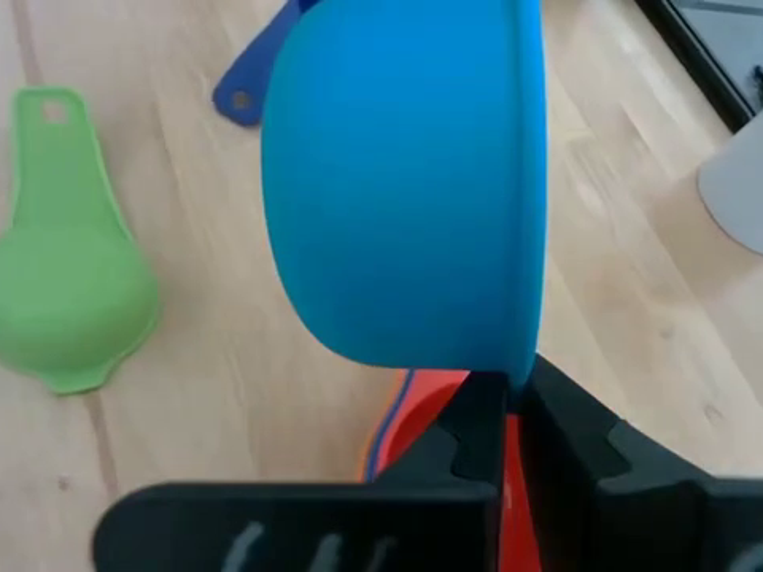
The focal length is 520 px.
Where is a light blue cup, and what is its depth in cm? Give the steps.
Position in the image: (406, 116)
Opposite edges: (264, 194), (544, 194)
Apparent size = 544 − 264 = 280 px
Real size ≈ 4.6 cm
Distance = focal length × real size ÷ apparent size = 520 × 4.6 ÷ 280 = 8.5 cm
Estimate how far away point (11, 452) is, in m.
0.176
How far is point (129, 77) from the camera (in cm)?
26.1
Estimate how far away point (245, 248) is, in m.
0.240
